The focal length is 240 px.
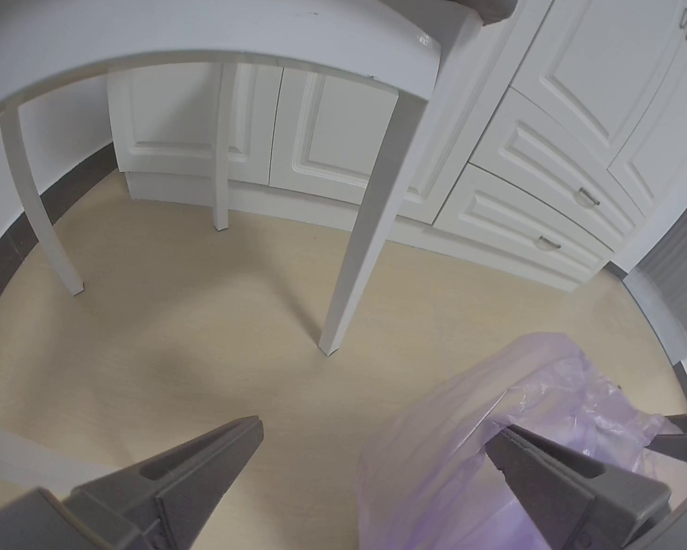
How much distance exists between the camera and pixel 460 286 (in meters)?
0.584

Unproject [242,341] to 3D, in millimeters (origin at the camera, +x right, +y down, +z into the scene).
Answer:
(-158, 99, 356)

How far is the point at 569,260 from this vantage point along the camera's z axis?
629 mm

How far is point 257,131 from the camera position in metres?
0.440

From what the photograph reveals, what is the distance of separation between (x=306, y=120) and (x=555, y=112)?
0.518m

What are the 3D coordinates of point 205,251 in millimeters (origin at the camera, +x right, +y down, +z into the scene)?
(-283, -51, 467)

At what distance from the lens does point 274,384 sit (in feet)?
1.049

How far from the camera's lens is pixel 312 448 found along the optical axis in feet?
0.879

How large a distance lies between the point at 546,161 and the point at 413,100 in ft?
1.744

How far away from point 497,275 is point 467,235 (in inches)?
7.99

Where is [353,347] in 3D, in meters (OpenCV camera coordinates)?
(0.016, 0.121, 0.393)

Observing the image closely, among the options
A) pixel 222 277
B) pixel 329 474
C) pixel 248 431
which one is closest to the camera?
pixel 248 431

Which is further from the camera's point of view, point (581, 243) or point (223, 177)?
point (581, 243)

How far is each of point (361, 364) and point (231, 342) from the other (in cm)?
20.9

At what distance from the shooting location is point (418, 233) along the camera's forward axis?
61.9cm

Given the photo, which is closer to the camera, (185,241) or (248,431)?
(248,431)

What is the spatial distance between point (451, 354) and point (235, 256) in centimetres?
47.3

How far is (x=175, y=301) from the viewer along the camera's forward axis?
0.374m

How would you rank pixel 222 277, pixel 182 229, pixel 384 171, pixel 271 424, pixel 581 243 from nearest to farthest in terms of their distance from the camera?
pixel 384 171
pixel 271 424
pixel 222 277
pixel 182 229
pixel 581 243

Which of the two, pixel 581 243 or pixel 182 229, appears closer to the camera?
pixel 182 229

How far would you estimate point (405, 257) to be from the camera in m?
0.611

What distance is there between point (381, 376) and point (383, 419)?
7.1cm

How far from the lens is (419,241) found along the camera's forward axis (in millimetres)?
638
